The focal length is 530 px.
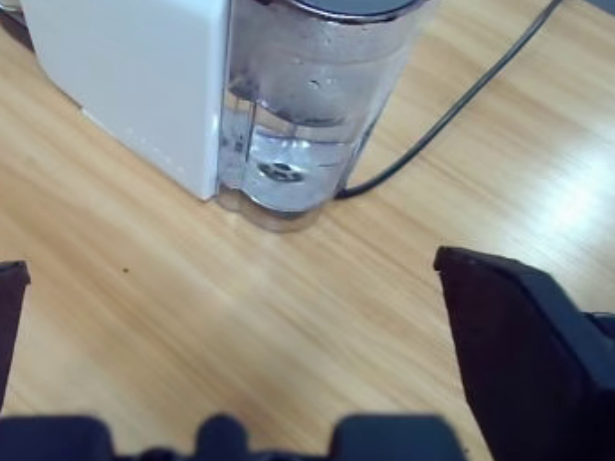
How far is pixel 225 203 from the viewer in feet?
1.201

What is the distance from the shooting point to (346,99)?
277 millimetres

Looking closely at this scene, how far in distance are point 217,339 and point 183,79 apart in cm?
15.0

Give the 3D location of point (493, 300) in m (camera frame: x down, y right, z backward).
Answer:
(0.013, 0.033, -0.102)

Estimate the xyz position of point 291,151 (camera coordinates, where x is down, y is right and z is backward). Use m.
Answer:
(-0.043, -0.010, -0.306)

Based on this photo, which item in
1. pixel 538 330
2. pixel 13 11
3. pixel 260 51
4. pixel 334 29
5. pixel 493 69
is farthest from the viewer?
pixel 493 69

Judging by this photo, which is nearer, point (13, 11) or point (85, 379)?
point (85, 379)

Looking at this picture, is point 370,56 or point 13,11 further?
point 13,11

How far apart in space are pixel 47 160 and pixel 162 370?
0.581 feet

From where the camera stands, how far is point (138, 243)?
13.43 inches

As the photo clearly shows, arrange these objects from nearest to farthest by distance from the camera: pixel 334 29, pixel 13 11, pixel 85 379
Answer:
pixel 334 29, pixel 85 379, pixel 13 11

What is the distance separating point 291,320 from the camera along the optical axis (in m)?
0.333

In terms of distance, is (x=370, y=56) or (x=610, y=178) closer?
(x=370, y=56)

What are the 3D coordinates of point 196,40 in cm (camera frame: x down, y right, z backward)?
(-9.2, -5.4, -26.6)

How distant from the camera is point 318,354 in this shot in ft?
1.066

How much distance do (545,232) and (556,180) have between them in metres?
0.051

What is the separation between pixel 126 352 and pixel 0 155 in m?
0.177

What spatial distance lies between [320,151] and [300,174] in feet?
0.071

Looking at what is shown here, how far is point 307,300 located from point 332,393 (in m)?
0.062

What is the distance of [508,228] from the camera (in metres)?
0.407

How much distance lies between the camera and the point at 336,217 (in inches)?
15.09

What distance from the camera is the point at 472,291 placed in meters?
0.109

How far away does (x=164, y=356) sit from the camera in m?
0.303
